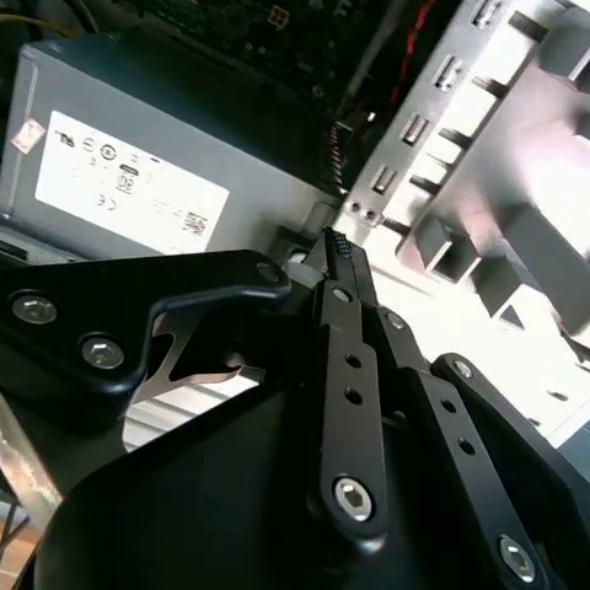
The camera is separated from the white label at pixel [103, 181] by 8.3 inches.
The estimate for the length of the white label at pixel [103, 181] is 3.1 inches.
